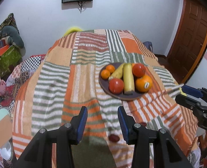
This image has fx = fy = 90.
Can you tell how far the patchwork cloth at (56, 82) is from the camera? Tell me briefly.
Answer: The depth is 0.289 m.
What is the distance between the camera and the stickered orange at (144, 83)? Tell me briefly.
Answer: 0.259 m or so.
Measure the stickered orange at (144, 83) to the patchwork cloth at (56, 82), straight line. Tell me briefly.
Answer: Around 0.297 m, point to point.
